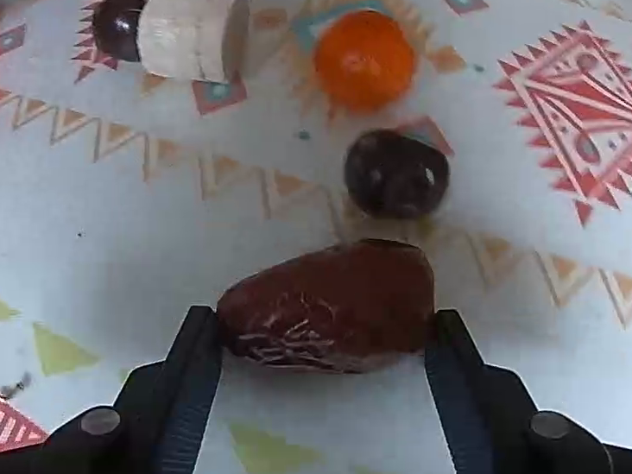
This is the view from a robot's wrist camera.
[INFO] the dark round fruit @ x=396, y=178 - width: 1.1 inches.
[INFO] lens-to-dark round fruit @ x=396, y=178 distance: 5.4 inches.
